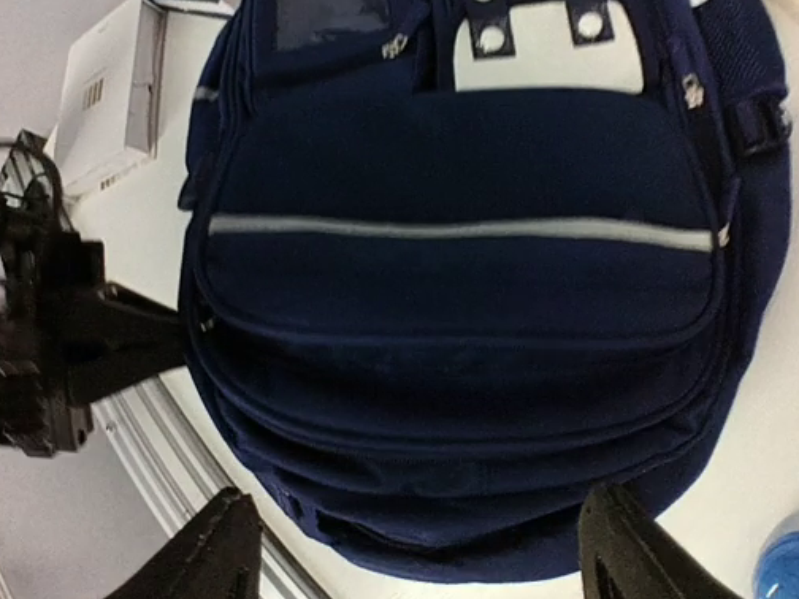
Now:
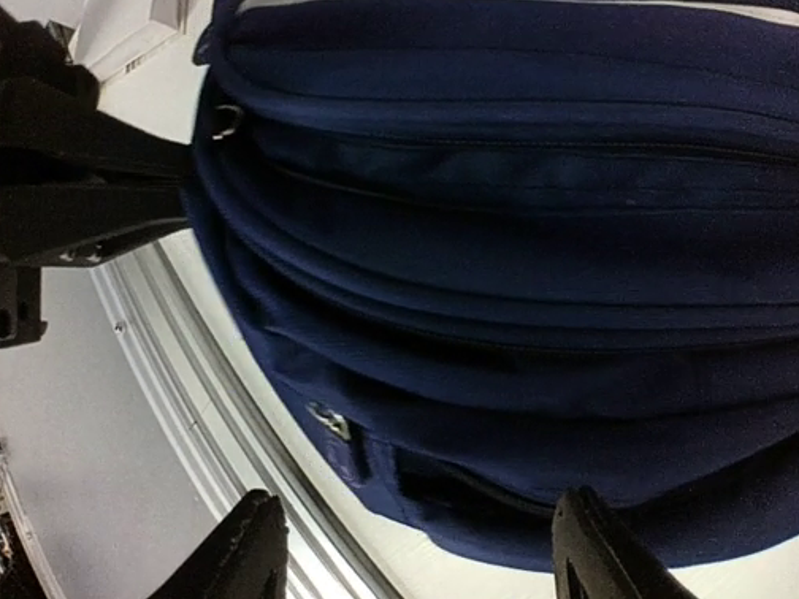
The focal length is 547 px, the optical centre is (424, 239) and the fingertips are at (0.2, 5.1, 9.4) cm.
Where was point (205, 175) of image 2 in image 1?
[197, 350]
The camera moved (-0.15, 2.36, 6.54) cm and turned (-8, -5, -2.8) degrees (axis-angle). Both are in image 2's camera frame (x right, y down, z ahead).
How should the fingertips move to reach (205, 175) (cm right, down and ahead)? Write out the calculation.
Same point in image 1: (197, 350)
Lens distortion: too large to triangulate
Depth ≈ 12.5 cm
Right of the camera ≈ -5.3 cm
Down from the camera ≈ -1.6 cm
Offset = (right, down, depth) − fingertips = (-5.3, -1.6, 12.5) − (0.2, 5.1, 9.4) = (-5.5, -6.7, 3.1) cm
Would the fingertips close on that exact spot? no
